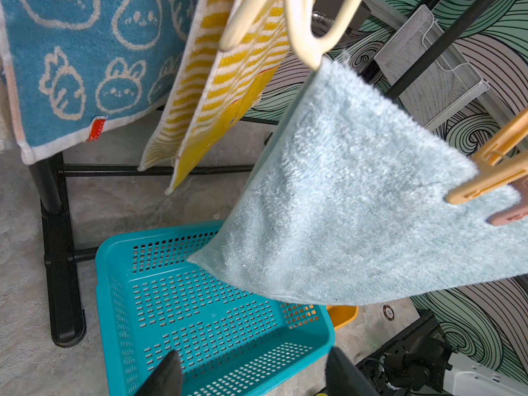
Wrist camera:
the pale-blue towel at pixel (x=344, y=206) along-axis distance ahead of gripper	9.2 cm
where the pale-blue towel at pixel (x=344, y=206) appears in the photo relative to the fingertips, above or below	above
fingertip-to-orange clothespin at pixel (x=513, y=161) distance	16.3 cm
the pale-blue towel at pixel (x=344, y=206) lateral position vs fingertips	6.2 cm right
